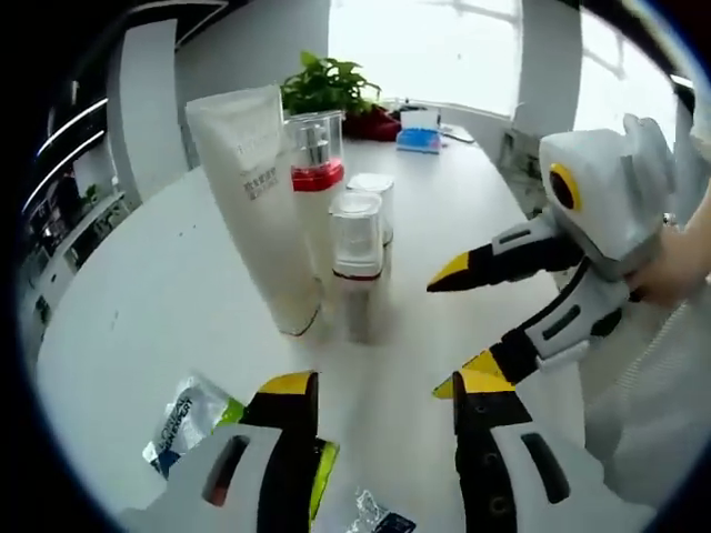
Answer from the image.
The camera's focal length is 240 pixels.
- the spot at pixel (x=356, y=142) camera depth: 0.737 m
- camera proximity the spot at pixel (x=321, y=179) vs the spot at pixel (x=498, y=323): the spot at pixel (x=321, y=179)
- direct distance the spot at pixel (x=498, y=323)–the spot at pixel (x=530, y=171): 2.013 m
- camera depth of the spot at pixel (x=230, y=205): 0.082 m
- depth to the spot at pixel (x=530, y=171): 1.560 m
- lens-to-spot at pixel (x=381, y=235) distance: 0.136 m
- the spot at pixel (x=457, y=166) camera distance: 0.564 m
